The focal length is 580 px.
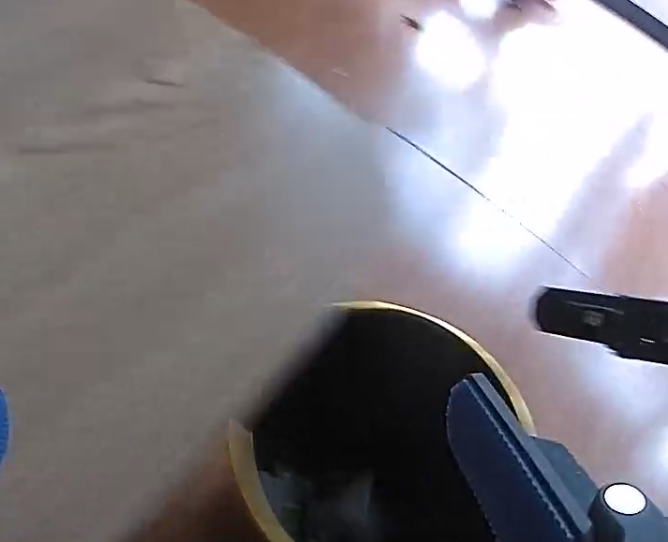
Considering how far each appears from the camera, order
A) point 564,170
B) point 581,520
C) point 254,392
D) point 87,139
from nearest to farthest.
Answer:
point 581,520, point 254,392, point 87,139, point 564,170

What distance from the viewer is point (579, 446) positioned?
79.0cm

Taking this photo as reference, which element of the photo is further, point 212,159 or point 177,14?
point 177,14

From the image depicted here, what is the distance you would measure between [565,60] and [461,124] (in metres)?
0.86

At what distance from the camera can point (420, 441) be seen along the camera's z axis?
1.843 ft

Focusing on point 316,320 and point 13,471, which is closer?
point 13,471

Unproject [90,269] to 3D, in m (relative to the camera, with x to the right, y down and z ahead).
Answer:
(-0.089, 0.000, 0.198)

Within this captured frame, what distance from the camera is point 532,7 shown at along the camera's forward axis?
2.10 meters

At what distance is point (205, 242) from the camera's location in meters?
0.22

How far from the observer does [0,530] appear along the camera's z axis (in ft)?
0.43

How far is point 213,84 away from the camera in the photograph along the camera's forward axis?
29.6 centimetres

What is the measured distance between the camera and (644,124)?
66.40 inches

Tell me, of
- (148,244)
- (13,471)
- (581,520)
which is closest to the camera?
(581,520)

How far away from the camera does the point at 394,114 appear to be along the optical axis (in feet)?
3.88

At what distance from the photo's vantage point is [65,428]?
16.0cm

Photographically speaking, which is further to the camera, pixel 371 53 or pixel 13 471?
pixel 371 53

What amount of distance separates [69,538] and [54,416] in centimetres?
4.0

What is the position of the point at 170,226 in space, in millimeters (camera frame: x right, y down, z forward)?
(-65, -18, 224)

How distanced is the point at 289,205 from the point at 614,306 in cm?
14.4

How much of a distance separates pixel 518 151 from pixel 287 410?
2.998 ft

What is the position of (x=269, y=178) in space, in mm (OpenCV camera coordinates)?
(-29, -43, 261)

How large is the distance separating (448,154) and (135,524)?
42.68 inches
